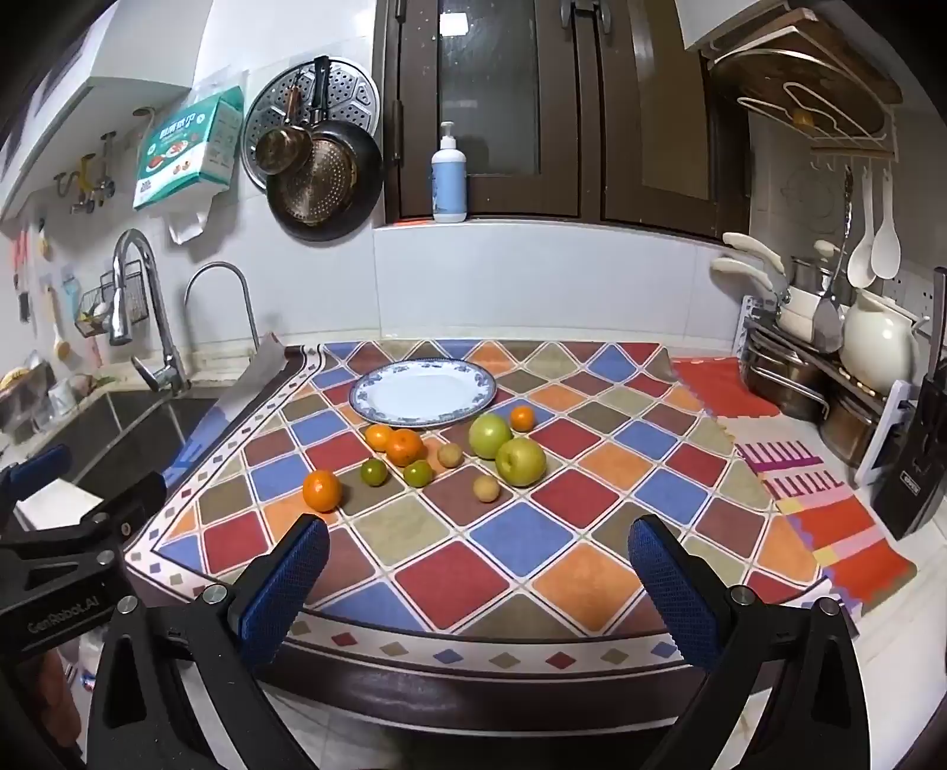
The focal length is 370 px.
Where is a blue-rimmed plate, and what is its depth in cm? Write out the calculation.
Pixel: (425, 391)
Edge pixels: (350, 393), (494, 393)
Span in pixels = 494 - 350 = 144 px
Actual span ≈ 21.7 cm
Depth = focal length · actual span / span in pixels = 370 · 21.7 / 144 = 55.8 cm
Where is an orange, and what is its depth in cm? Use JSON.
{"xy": [320, 487], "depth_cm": 32.1}
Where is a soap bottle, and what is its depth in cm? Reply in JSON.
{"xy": [448, 164], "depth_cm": 50.7}
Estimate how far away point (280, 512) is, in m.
0.323
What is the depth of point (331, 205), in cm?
50.2
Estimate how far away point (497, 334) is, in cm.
65.0
